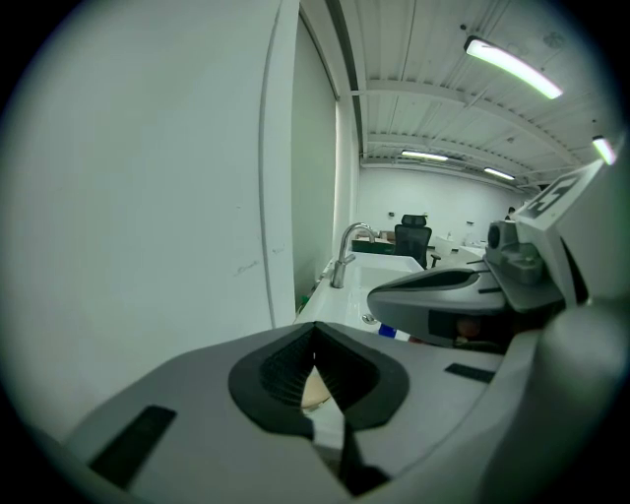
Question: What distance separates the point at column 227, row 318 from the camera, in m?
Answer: approx. 0.158 m

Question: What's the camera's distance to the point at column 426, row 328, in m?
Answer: approx. 0.075 m

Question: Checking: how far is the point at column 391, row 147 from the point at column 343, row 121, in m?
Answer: approx. 2.383 m

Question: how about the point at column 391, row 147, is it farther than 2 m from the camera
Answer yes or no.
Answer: yes

